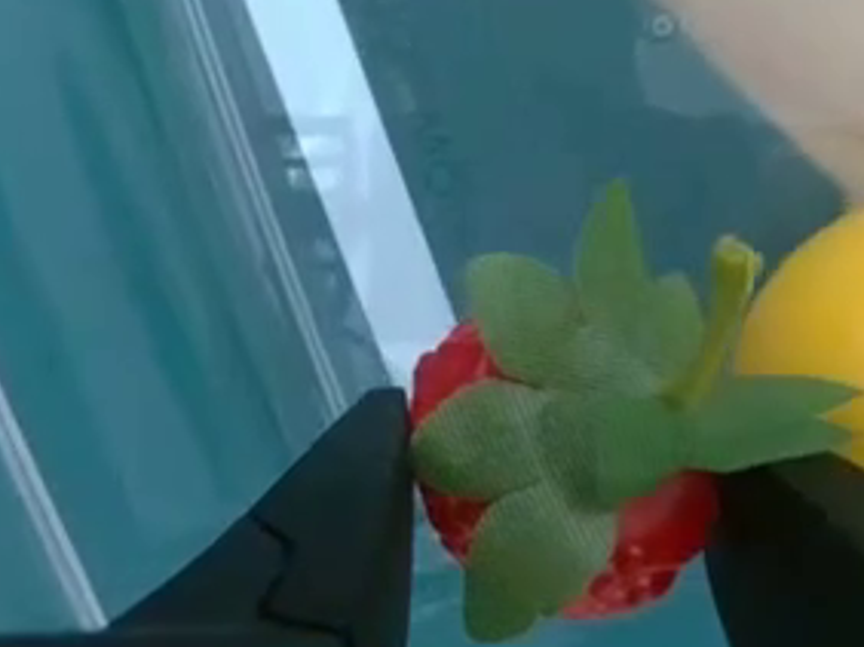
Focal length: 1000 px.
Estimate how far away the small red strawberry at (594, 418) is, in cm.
9.0
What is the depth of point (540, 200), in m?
0.144
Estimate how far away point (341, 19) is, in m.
0.140
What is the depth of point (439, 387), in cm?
9.2
